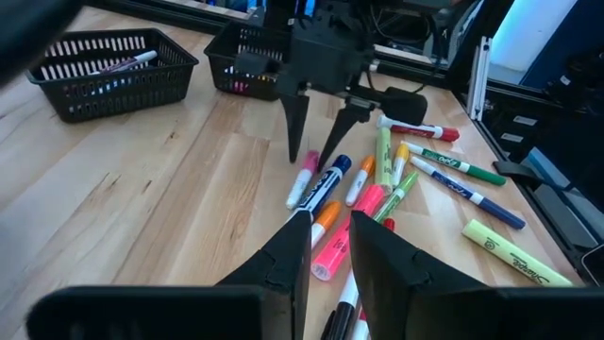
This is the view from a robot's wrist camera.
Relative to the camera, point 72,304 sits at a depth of 35 mm.
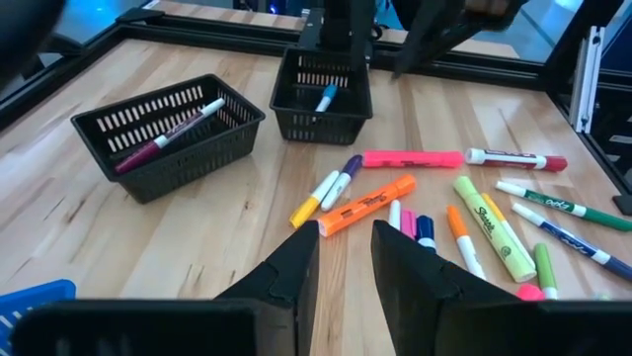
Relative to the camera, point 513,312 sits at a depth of 41 mm.
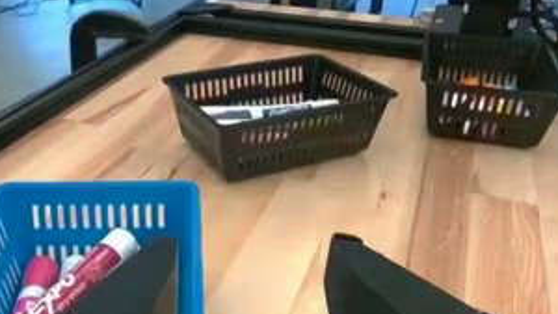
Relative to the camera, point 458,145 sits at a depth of 523 mm.
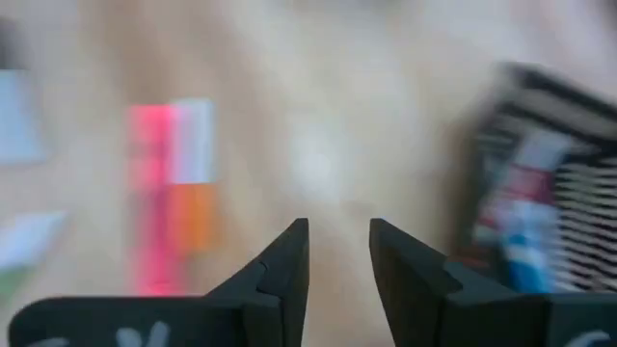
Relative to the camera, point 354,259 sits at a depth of 190 mm.
